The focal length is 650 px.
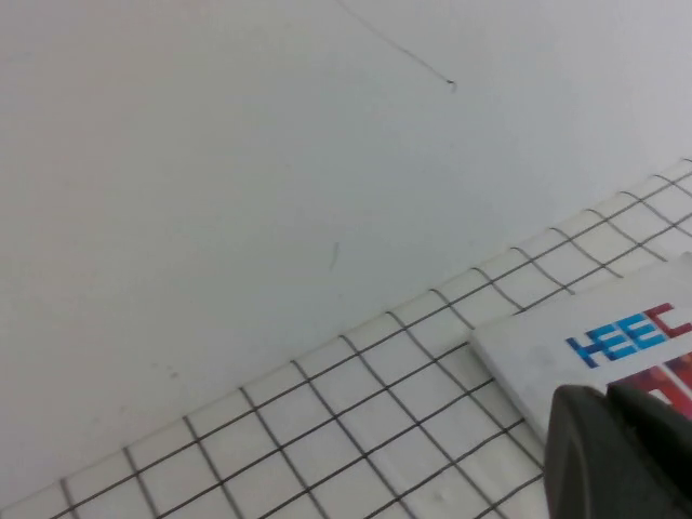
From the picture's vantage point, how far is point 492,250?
2.153 feet

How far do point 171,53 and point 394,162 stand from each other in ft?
0.67

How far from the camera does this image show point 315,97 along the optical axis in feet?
1.45

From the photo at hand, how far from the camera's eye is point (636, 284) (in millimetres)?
650

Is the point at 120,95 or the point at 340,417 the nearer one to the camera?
the point at 120,95

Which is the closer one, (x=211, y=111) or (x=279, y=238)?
(x=211, y=111)

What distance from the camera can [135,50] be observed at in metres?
0.36

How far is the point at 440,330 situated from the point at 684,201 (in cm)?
32.7

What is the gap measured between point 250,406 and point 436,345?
181 millimetres

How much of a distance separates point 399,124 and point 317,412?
0.25m

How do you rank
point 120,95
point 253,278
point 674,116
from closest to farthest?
point 120,95 < point 253,278 < point 674,116

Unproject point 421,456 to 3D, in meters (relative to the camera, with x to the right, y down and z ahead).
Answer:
(0.064, 0.152, 0.529)

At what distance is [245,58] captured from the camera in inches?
15.67

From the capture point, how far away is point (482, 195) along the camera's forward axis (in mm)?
595

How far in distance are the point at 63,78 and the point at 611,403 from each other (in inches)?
13.10

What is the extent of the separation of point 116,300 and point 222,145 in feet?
0.43

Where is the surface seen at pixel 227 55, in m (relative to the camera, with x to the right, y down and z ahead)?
(-0.068, -0.127, 0.390)

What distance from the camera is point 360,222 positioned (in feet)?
1.77

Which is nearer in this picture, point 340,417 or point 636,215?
point 340,417

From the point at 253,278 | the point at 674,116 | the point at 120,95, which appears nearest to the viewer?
the point at 120,95

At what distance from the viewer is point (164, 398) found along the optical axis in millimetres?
539

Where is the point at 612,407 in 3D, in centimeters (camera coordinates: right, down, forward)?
(4.1, 2.1, 10.0)

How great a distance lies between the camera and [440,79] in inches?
19.26
